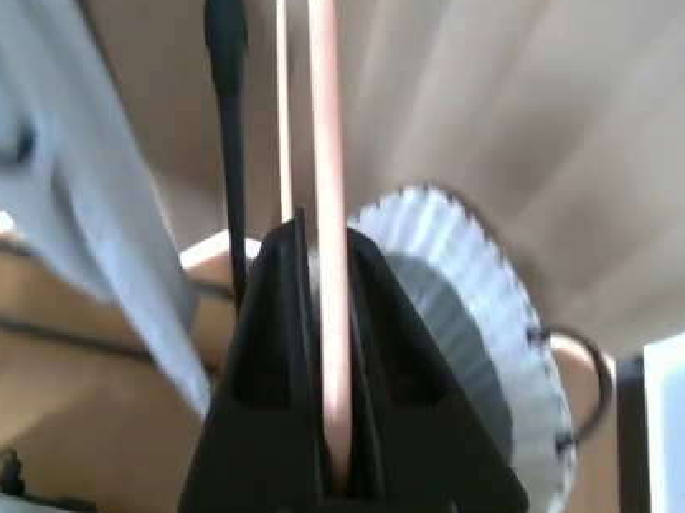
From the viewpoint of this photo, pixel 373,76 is 0.63m away.
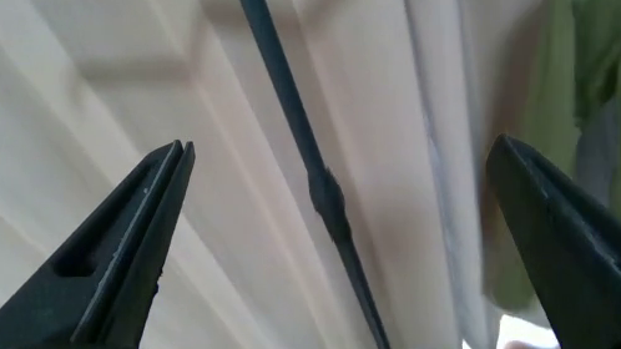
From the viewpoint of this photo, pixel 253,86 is 0.55m away.
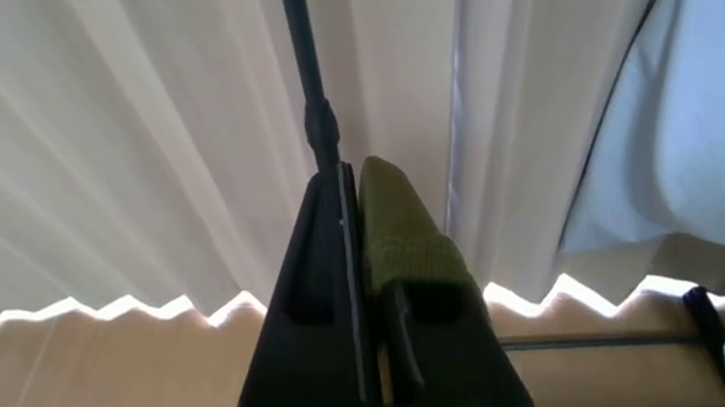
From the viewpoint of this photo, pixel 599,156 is 0.77m away.
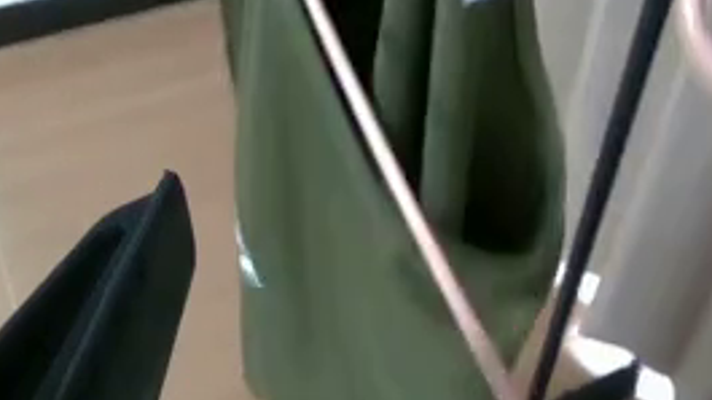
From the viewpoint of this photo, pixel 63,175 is 1.62m away.
